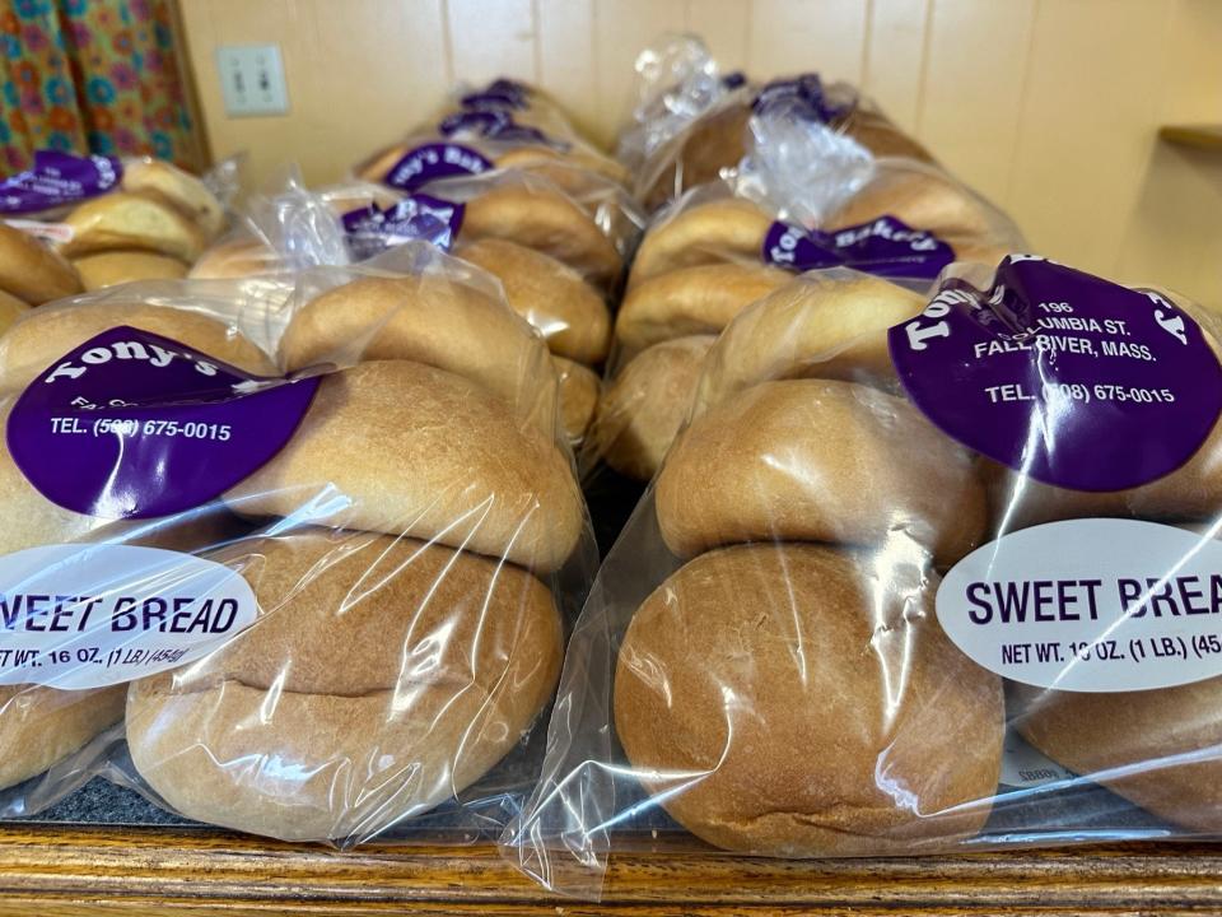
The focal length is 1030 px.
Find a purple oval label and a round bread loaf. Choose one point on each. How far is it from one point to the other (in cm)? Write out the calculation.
Purple oval label: pixel (148, 427), depth ≈ 24.5 cm
Round bread loaf: pixel (349, 687), depth ≈ 23.1 cm
Offset across the image ≈ 7.8 cm
Depth offset = 24.5 − 23.1 = 1.4 cm
Straight-line distance = √(offset across the image² + depth offset²) = √(7.8² + 1.4²) = 7.9 cm
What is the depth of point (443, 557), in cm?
25.1
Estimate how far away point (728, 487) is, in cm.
24.6
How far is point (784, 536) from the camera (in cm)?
24.4
